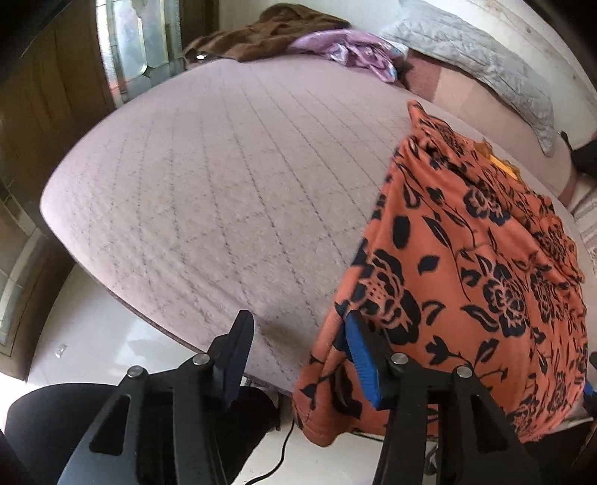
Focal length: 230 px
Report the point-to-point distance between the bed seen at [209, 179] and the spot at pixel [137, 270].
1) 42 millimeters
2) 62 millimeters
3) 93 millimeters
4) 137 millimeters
3) 93 millimeters

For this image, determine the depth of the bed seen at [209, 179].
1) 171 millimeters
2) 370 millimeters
1) 171 millimeters

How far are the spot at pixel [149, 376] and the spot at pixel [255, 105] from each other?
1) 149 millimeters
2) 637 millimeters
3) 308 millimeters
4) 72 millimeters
3) 308 millimeters

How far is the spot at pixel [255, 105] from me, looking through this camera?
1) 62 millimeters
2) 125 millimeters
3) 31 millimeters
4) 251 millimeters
4) 251 millimeters

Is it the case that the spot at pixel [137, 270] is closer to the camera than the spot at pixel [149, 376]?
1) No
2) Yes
1) No

